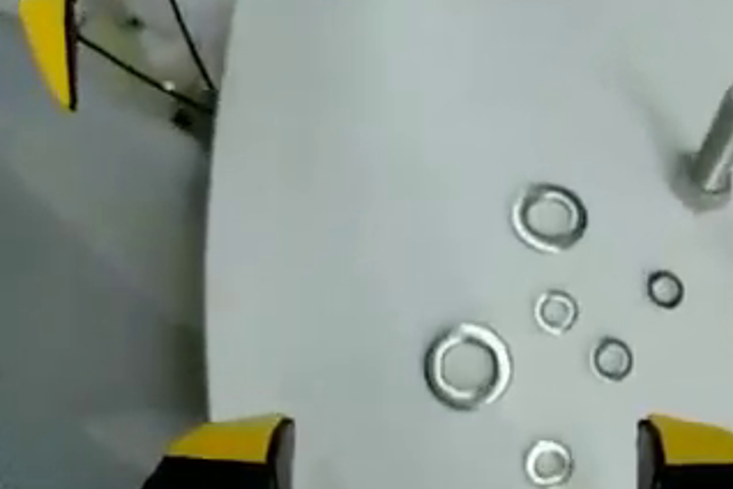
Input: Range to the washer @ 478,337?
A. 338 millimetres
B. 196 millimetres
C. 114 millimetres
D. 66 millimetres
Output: B. 196 millimetres
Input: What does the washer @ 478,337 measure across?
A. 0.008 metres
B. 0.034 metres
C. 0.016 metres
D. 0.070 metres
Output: B. 0.034 metres
